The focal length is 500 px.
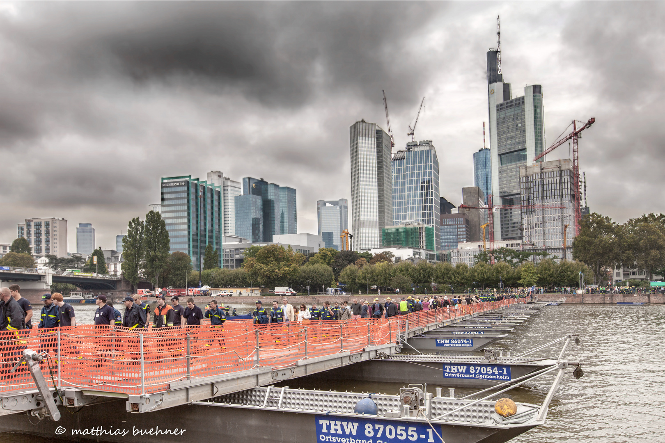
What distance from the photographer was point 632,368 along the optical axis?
21094 millimetres

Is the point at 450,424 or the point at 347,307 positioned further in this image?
the point at 347,307

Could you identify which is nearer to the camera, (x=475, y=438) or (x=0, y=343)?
(x=475, y=438)

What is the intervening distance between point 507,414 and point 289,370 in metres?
6.23

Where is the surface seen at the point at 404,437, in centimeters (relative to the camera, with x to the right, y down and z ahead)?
(122, 367, 851)

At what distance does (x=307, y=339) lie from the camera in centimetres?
1438

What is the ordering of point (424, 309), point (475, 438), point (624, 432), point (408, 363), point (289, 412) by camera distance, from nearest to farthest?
point (475, 438)
point (289, 412)
point (624, 432)
point (408, 363)
point (424, 309)

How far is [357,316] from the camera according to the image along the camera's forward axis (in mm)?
20859

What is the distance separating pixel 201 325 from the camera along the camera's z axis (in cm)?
1276

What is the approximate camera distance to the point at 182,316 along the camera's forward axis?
1325 cm

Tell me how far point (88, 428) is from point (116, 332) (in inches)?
137

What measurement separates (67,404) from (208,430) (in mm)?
2821

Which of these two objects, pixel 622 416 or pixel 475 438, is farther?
pixel 622 416

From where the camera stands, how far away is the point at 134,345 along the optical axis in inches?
393

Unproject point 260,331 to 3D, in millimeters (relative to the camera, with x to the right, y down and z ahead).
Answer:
(-1883, 2854, 13008)

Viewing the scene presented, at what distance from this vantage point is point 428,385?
58.0ft

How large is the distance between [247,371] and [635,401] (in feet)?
40.9

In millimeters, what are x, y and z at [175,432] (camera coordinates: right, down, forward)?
(-3463, 4645, 11008)

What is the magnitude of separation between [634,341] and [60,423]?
30574mm

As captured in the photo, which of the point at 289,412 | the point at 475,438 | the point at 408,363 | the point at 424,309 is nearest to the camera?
the point at 475,438

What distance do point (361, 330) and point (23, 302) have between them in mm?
10908

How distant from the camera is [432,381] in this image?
1753cm

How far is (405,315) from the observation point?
2383cm
